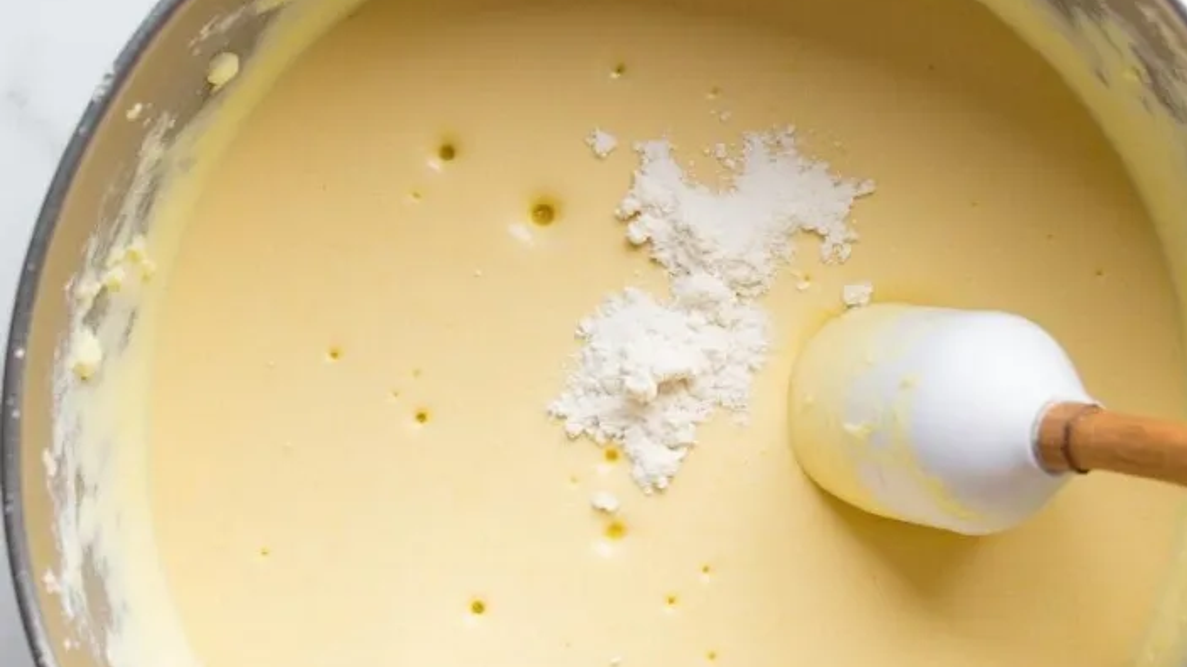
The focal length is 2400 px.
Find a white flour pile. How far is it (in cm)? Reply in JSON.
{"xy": [704, 303], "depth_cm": 46.2}
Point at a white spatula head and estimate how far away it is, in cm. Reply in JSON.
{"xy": [931, 412], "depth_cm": 43.0}
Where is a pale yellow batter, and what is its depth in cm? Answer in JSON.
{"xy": [708, 588], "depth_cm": 46.6}
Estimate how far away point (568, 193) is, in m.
0.464
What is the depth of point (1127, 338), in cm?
47.1
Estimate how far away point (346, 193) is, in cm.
45.9
